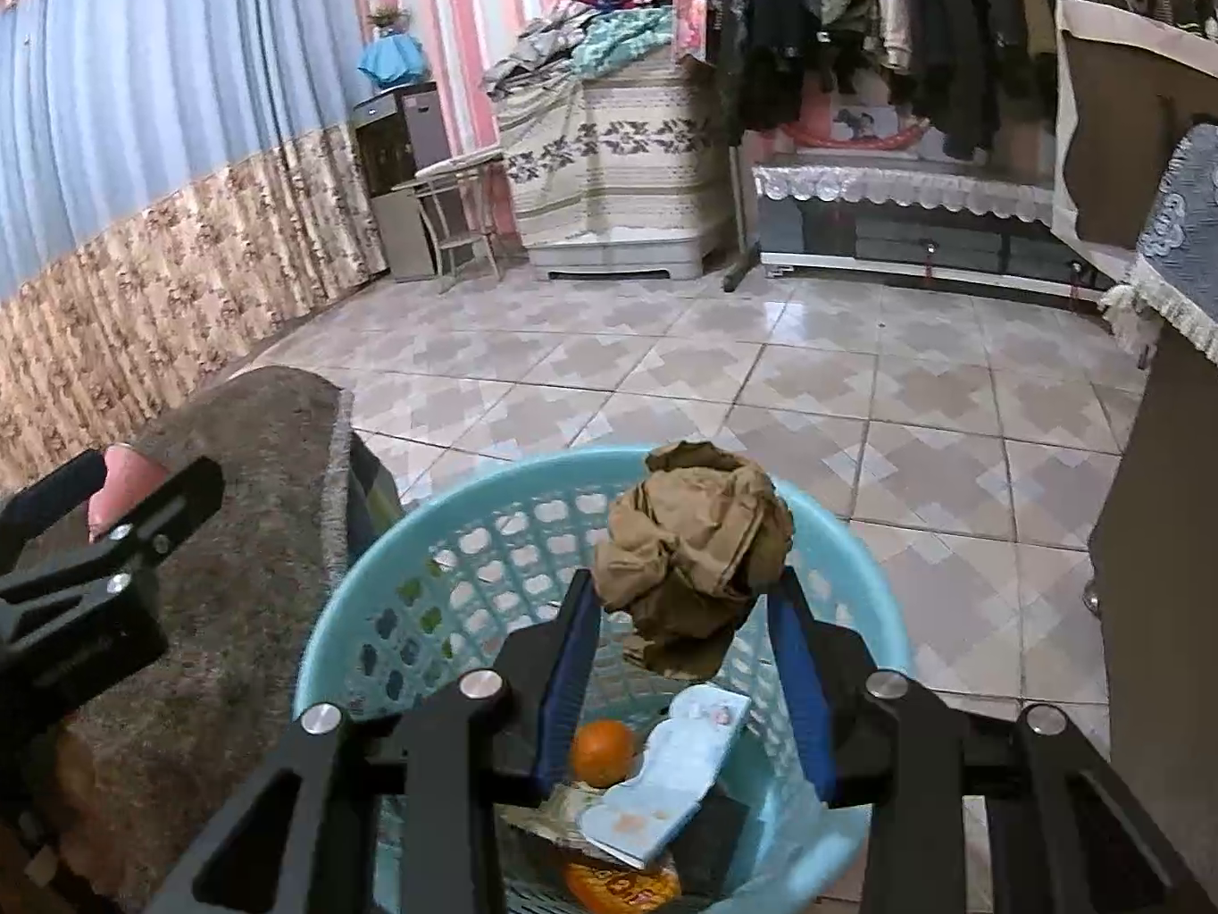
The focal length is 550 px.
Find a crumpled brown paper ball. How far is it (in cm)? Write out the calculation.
Location: (693, 549)
Edge pixels: (609, 504), (756, 603)
Size in the image = √((756 - 609)² + (603 - 504)²) = 177 px
Real size ≈ 3.8 cm
Depth = focal length · real size / size in the image = 550 · 3.8 / 177 = 11.8 cm
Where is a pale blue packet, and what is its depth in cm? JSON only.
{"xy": [679, 781], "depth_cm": 29.3}
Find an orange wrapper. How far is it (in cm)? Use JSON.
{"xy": [621, 892], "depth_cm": 24.4}
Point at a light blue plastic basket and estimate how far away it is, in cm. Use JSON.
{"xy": [339, 638], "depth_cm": 20.4}
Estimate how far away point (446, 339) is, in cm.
179.1
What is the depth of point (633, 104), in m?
1.579
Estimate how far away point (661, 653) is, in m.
0.116
